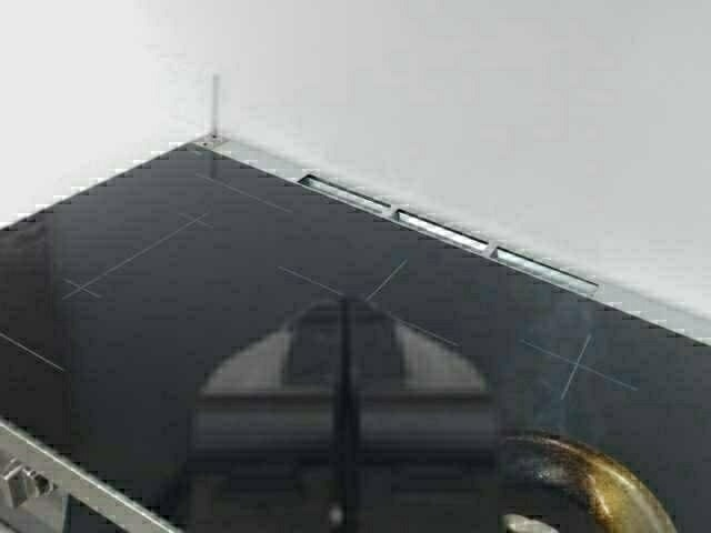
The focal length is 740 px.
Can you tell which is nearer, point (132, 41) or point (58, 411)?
point (58, 411)

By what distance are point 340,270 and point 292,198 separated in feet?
0.564

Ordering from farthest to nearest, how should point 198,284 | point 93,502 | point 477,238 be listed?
1. point 477,238
2. point 198,284
3. point 93,502

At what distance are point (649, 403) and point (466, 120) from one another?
401 millimetres

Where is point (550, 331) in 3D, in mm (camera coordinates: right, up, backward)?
(217, -48, -831)

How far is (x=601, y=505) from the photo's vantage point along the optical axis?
2.044 feet

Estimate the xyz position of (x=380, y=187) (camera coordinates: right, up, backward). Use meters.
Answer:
(0.034, 0.141, -1.025)

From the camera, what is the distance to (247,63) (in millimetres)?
1016

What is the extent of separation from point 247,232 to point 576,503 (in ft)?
1.580

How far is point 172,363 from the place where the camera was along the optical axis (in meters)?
0.684

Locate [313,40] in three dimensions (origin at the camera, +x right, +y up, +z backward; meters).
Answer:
(-0.055, 0.321, -0.956)

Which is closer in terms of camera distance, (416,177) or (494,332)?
(494,332)

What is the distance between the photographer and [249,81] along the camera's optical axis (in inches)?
40.50

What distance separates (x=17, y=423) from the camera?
608 mm

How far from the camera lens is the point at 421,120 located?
0.948 m

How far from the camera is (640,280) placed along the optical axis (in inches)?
36.53

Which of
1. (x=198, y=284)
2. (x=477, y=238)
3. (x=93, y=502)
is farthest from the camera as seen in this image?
(x=477, y=238)

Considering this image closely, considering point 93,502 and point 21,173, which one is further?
point 21,173

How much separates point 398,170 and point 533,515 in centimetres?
52.5

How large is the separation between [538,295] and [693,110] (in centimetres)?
26.4

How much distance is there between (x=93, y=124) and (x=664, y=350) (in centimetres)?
82.4

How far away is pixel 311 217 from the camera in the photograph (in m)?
0.949

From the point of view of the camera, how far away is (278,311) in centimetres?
77.4
